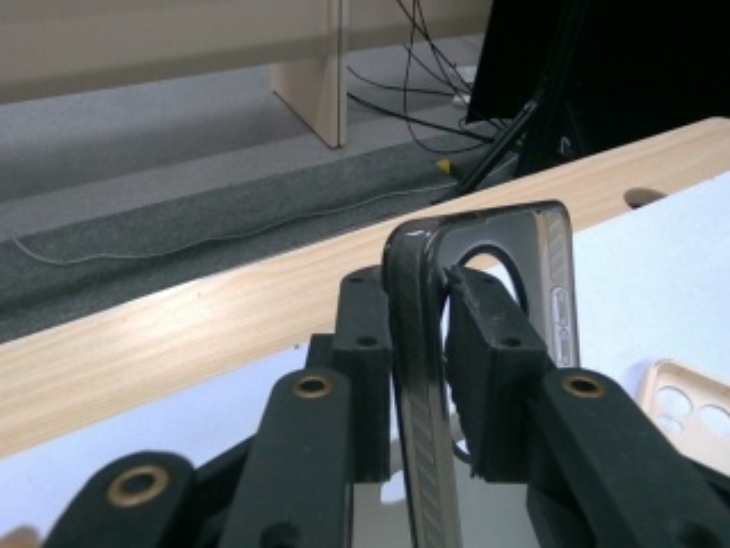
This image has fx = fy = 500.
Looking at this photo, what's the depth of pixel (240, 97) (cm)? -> 203.0
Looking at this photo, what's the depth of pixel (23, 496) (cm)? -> 21.8
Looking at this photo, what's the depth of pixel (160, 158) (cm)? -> 168.2
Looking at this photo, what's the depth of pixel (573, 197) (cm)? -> 44.0
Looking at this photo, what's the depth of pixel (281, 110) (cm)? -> 195.2
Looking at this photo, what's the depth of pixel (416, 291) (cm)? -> 10.0
